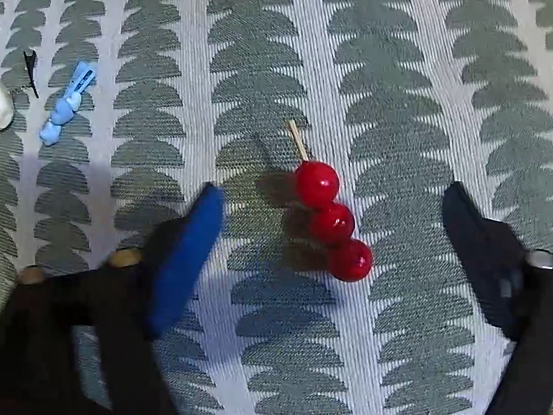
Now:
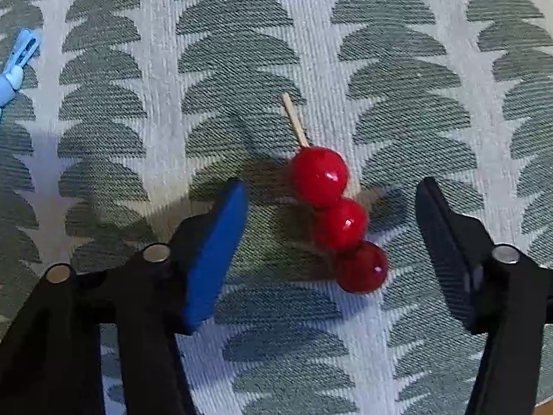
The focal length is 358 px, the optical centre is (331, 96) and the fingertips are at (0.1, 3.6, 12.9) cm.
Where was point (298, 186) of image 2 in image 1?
[300, 193]
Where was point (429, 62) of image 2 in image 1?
[415, 94]
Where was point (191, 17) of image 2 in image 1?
[222, 58]
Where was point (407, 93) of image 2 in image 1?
[395, 120]
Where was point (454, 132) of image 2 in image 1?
[434, 152]
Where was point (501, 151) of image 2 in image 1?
[478, 169]
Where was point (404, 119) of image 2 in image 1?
[391, 141]
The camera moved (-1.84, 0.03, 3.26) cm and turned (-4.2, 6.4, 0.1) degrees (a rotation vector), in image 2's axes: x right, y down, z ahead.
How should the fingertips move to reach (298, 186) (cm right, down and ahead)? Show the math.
In image 1: (300, 193)
Lens distortion: small
Corrected for the turn = (300, 193) rotated by (4.2, -6.4, -0.1) degrees = (260, 167)
Disparity in x = 260 - 298 = -38 px
Pixels from centre = 260 - 331 = -71 px
Depth = (focal length · move right - pixels from centre · move ahead) / disparity = (358 · (-1.84) - (-71) · 3.26) / (-38) = (-658.72 - (-231.46)) / (-38) = -427.26 / (-38) = 11.2 cm
Right of the camera = (x - centre x) · depth / focal length = (298 - 331) · 11.2 / 358 = -1.0 cm
Down from the camera = (y - centre y) · depth / focal length = (186 - 96) · 11.2 / 358 = 2.8 cm
Offset = (right, down, depth) - fingertips = (-1.0, 2.8, 11.2) - (0.1, 3.6, 12.9) = (-1.1, -0.8, -1.7) cm
Would the fingertips close on that exact spot? maybe
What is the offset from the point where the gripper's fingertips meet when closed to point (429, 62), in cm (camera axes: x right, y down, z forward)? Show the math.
In image 1: (415, 94)
Lens distortion: small
Corrected for the turn = (415, 94) rotated by (4.2, -6.4, -0.1) degrees = (374, 68)
Disparity in x = 374 - 429 = -55 px
Pixels from centre = 374 - 331 = 43 px
Depth = (focal length · move right - pixels from centre · move ahead) / disparity = (358 · (-1.84) - 43 · 3.26) / (-55) = (-658.72 - 140.18) / (-55) = -798.9 / (-55) = 14.5 cm
Right of the camera = (x - centre x) · depth / focal length = (429 - 331) · 14.5 / 358 = 4.0 cm
Down from the camera = (y - centre y) · depth / focal length = (62 - 96) · 14.5 / 358 = -1.4 cm
Offset = (right, down, depth) - fingertips = (4.0, -1.4, 14.5) - (0.1, 3.6, 12.9) = (3.9, -5.0, 1.6) cm
Would the fingertips close on that exact spot? no
